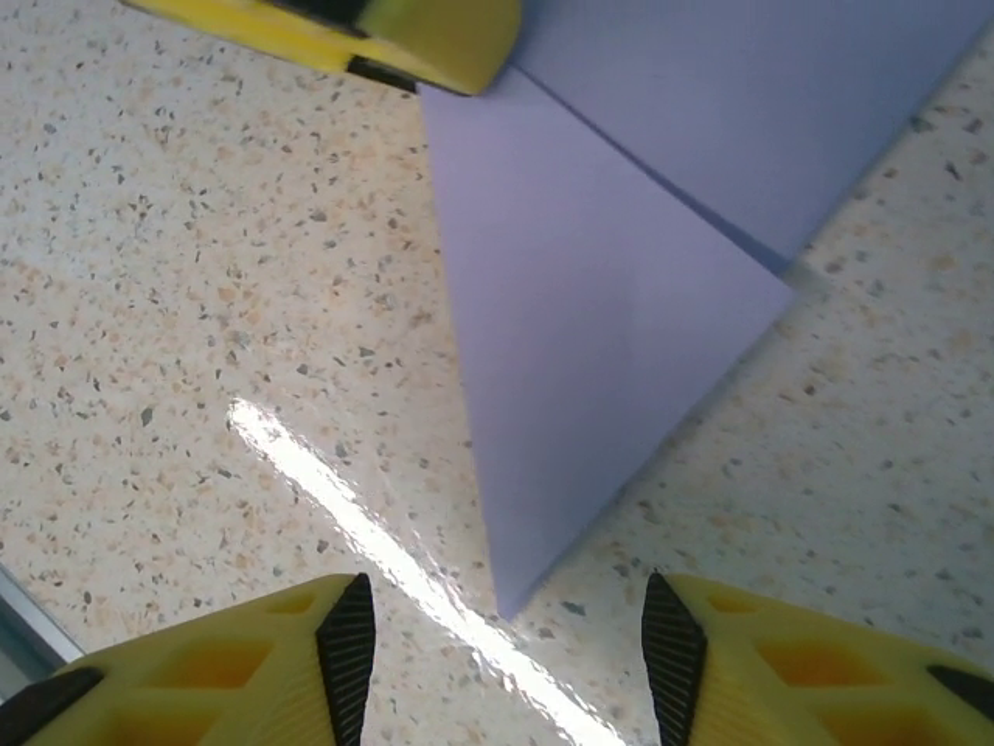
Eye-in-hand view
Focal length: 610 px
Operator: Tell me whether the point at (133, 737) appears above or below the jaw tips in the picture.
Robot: below
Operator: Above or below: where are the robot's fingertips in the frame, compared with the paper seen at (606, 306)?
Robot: below
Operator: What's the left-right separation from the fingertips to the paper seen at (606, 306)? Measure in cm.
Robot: 2.3 right
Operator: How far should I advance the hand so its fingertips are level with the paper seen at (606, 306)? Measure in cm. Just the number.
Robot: 6.6
